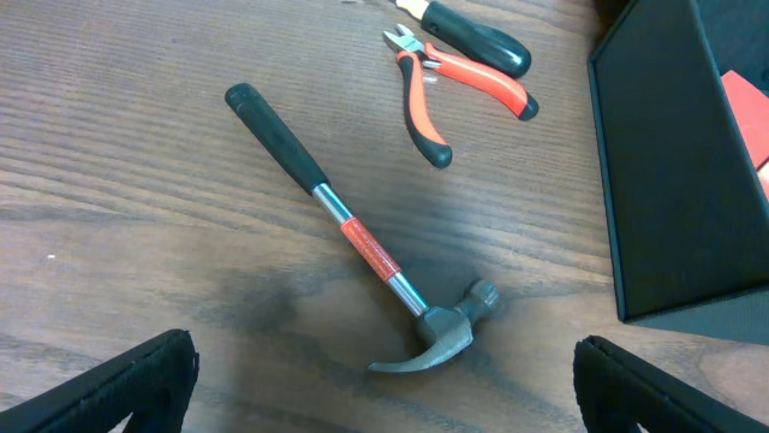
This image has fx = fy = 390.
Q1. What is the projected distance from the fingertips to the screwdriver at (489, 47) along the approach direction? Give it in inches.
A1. 7.6in

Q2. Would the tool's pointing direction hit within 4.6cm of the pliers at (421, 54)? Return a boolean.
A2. False

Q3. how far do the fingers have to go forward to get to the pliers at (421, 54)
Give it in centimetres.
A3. 19.2cm

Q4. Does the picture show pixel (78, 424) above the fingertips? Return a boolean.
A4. False

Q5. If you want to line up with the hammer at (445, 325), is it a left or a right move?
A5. Right

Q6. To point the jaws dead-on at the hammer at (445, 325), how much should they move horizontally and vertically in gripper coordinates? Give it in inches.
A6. Right: 1.0in, then down: 1.6in

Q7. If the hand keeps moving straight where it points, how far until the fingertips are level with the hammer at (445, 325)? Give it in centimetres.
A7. 5.8cm

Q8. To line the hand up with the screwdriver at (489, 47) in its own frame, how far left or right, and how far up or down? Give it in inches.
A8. Right: 2.5in, then up: 2.4in

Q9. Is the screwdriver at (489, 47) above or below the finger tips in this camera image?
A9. Above

